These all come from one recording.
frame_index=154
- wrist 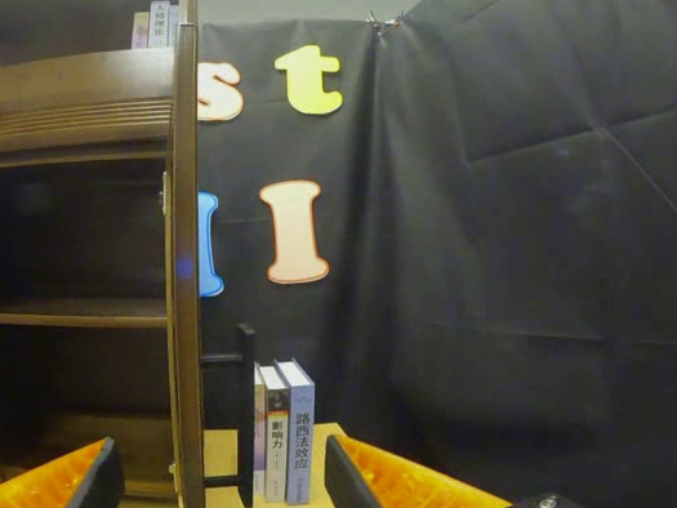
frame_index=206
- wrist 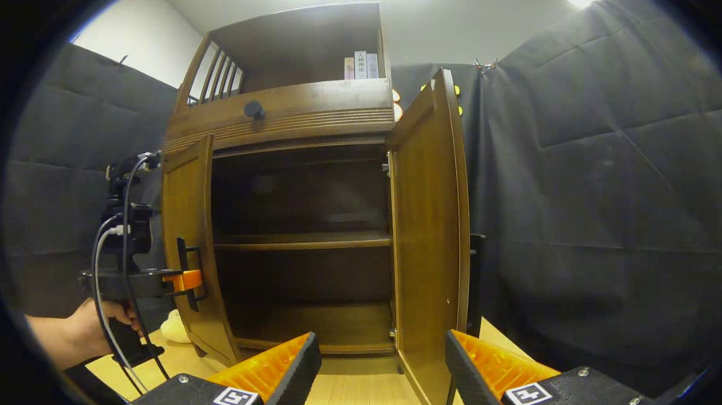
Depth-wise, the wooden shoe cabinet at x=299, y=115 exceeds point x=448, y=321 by 269 mm.
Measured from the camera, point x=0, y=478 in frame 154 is 344 mm away.
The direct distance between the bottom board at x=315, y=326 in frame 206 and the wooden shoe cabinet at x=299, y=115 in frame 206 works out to 593 mm.
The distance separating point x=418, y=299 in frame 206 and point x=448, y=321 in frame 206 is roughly 111 mm.
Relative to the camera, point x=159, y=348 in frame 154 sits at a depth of 753 mm.
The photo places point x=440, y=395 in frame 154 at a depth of 804 mm.
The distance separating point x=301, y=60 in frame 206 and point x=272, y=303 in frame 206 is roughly 1021 mm.
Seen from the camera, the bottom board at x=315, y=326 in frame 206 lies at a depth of 609 mm.
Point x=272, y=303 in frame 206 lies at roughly 787 mm from the camera.
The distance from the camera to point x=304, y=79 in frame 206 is 840 mm.
